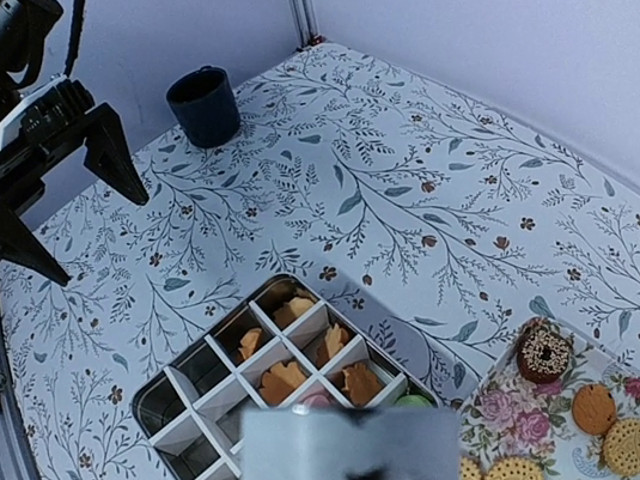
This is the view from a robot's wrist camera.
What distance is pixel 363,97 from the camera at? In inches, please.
Roughly 22.2 inches.
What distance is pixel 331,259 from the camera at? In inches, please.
Roughly 16.0 inches.
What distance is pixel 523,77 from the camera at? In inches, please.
Roughly 17.8 inches.
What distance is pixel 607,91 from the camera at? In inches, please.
Roughly 14.4 inches.
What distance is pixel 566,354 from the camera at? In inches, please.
Roughly 11.0 inches.
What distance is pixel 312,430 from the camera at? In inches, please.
Roughly 2.7 inches.
